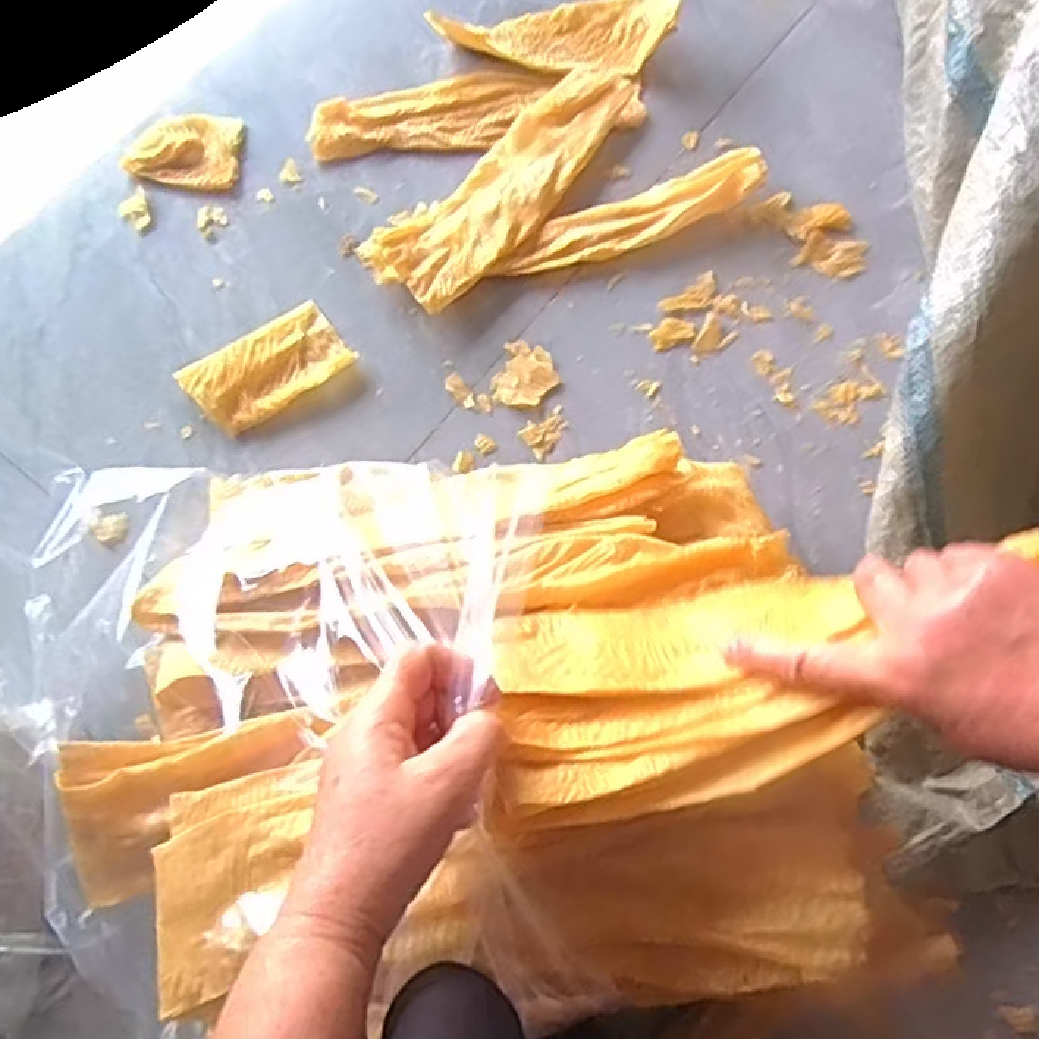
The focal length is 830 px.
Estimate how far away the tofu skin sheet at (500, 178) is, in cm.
70.7
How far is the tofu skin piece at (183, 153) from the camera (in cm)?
72.8
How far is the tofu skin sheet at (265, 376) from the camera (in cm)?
65.8
